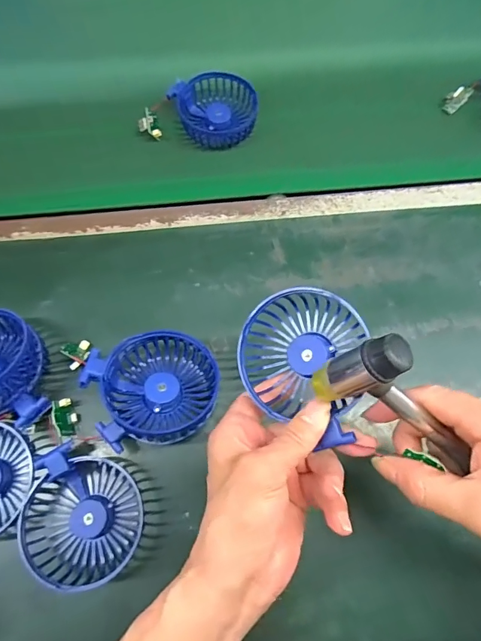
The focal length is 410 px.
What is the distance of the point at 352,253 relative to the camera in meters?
0.42

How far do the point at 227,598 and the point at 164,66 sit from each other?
869 millimetres

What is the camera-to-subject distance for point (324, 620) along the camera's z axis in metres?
0.31

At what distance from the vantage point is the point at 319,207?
44.1 centimetres

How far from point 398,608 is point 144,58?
90.5cm

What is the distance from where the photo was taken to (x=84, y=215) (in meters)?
0.42

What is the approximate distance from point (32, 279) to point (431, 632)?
45.3 centimetres

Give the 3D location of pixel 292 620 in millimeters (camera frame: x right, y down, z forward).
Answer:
(39, 227, 311)

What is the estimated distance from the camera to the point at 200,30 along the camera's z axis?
30.37 inches

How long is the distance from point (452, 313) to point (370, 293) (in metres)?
0.08

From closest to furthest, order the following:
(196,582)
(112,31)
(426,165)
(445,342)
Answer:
(196,582) → (445,342) → (426,165) → (112,31)

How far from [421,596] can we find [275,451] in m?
0.21

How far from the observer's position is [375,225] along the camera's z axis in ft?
1.40

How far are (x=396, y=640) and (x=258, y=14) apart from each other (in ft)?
3.06

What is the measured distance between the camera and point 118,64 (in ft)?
2.54

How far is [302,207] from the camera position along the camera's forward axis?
1.443 ft

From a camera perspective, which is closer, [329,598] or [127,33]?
[329,598]

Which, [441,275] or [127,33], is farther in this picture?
[127,33]

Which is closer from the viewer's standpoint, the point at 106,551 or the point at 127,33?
the point at 106,551

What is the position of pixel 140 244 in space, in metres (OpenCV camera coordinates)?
(-0.102, -0.077, 0.417)

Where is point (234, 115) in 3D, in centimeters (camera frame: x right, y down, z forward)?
(-0.7, -23.5, 47.3)

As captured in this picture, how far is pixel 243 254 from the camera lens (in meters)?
0.41

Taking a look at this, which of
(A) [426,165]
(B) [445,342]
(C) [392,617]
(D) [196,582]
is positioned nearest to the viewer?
(D) [196,582]
